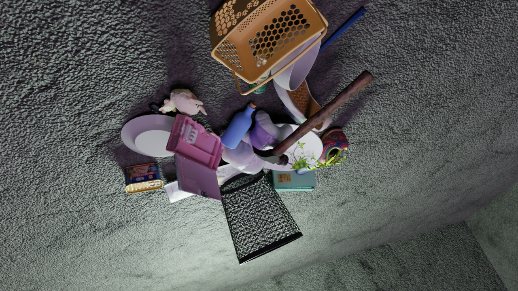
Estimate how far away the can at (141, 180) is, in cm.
101.6
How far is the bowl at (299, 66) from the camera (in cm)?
75.9
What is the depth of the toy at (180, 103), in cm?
81.9
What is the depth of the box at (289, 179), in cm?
130.6
